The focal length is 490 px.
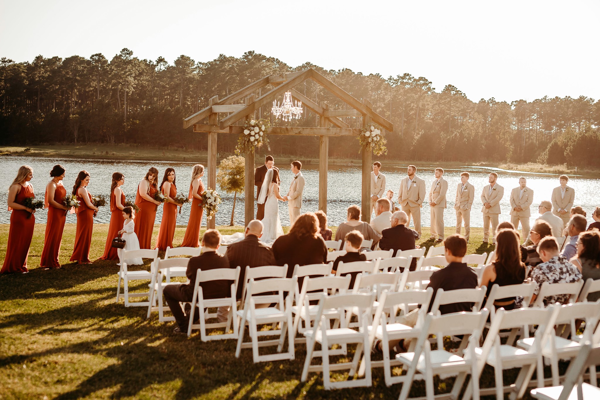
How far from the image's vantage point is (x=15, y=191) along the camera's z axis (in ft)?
25.9

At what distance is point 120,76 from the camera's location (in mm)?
67062

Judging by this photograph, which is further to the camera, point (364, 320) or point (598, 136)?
point (598, 136)

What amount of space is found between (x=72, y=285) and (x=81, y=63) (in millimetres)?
71044

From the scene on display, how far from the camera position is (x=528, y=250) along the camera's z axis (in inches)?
249

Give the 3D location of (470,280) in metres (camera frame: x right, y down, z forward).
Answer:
(1.61, 0.76, 4.67)

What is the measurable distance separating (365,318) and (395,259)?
1.97m

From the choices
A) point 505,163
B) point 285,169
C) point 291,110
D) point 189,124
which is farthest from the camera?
point 505,163

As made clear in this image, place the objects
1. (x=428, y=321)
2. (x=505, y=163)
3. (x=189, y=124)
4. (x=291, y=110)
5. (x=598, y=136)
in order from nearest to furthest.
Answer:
(x=428, y=321), (x=189, y=124), (x=291, y=110), (x=598, y=136), (x=505, y=163)

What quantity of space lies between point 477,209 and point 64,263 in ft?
80.3

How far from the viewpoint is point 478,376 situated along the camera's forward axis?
3541 mm

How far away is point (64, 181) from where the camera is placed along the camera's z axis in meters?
35.7

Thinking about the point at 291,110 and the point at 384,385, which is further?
the point at 291,110

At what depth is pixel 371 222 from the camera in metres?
8.76

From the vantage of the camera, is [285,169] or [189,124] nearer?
[189,124]

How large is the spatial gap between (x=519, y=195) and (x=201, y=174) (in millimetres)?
7547

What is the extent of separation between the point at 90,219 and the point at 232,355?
553 cm

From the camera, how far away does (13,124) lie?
68.6m

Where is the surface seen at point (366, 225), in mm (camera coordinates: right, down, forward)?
(1061, 408, 7898)

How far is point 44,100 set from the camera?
7269 cm

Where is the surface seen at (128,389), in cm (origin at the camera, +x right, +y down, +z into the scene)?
(-137, 151, 394)

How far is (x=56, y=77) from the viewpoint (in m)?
69.7

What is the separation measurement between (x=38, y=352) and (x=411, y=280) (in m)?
3.77
